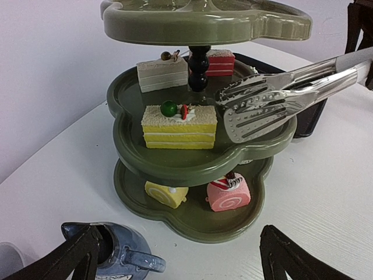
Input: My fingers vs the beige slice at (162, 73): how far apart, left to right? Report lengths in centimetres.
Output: Left by 2.5 centimetres.
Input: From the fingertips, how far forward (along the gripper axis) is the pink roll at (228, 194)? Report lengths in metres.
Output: 0.129 metres.
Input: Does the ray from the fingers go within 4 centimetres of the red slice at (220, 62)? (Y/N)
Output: N.
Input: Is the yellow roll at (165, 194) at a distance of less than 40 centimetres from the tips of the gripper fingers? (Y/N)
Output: Y.
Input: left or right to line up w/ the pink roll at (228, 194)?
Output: Right.
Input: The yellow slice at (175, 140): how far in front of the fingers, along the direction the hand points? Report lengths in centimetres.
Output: 10.2 centimetres.
